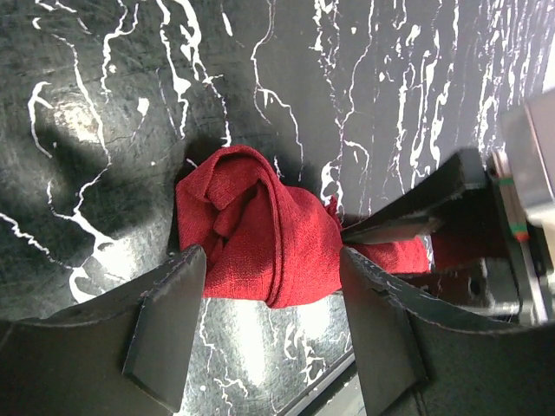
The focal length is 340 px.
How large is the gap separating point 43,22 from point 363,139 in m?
0.211

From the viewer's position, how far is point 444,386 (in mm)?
63

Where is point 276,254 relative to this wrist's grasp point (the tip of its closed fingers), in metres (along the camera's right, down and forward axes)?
(0.001, 0.001, 0.013)

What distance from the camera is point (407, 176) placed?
1.080 ft

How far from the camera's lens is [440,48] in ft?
1.023

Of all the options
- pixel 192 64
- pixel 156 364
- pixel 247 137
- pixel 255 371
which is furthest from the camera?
pixel 255 371

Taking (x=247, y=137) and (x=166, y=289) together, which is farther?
(x=247, y=137)

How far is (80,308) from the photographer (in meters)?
0.077

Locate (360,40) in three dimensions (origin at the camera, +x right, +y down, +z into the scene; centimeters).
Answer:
(5.7, -11.9, 23.4)

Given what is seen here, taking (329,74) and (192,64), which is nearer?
(192,64)

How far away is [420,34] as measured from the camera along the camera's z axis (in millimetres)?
282

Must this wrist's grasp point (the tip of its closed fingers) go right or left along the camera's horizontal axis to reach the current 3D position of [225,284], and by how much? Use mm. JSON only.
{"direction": "left", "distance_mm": 24}

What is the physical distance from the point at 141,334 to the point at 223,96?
0.429 feet

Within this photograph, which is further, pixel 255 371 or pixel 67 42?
pixel 255 371

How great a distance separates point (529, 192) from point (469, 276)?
56 mm

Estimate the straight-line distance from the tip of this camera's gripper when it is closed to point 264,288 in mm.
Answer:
27

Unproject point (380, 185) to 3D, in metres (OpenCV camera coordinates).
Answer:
(0.090, -0.023, 0.299)

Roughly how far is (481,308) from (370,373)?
7.0 cm

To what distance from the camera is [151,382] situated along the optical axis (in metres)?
0.085

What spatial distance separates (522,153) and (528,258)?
0.062 meters

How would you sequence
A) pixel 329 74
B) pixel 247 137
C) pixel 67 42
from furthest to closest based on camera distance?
1. pixel 329 74
2. pixel 247 137
3. pixel 67 42

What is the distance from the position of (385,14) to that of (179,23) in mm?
167

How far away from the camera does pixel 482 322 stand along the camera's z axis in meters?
0.070

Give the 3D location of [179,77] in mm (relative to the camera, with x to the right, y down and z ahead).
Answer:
(-46, -62, 157)

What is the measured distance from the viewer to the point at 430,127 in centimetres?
33.7

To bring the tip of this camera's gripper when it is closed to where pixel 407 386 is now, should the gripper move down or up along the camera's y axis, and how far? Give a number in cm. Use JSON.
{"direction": "down", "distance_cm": 2.2}

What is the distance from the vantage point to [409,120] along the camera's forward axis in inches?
12.05
